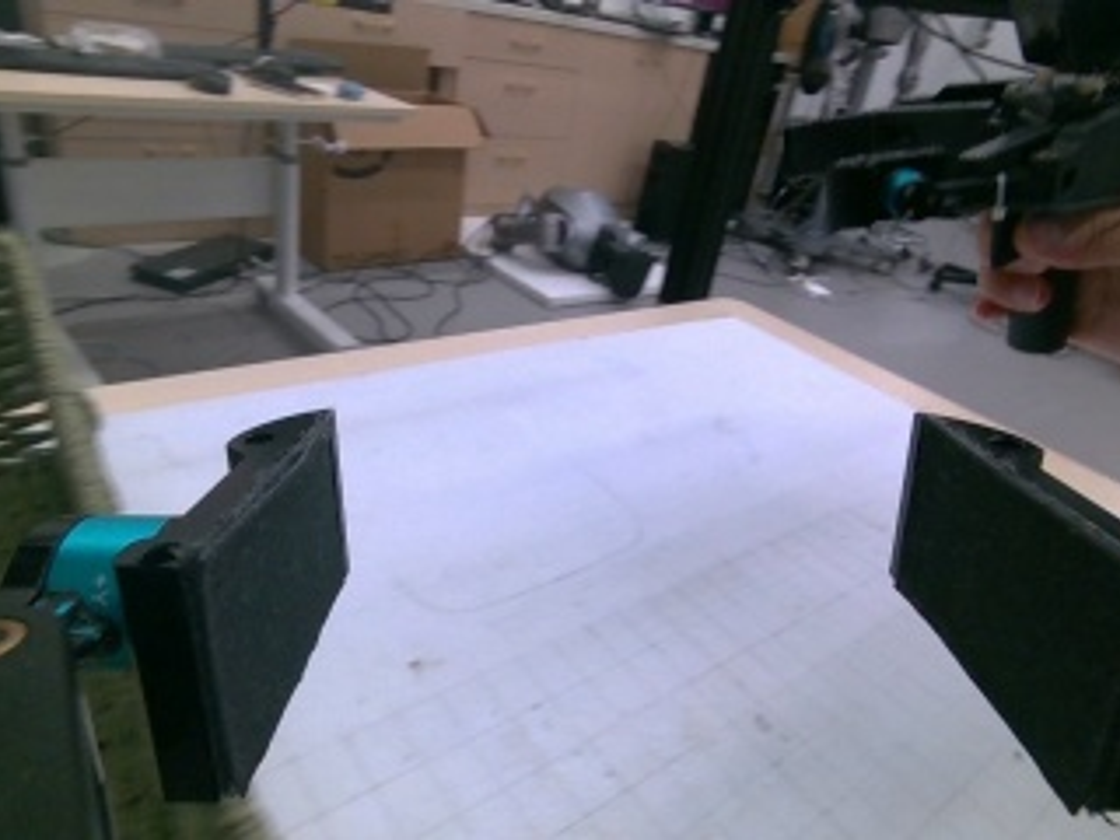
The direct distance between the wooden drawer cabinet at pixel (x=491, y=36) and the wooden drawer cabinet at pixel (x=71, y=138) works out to one hundred forty-four centimetres.
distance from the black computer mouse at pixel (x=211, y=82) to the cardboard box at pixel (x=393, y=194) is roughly one hundred seven centimetres
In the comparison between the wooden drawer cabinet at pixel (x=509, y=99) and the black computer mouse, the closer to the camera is the black computer mouse.
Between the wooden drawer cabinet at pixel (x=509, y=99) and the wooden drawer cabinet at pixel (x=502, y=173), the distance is twenty-seven centimetres.
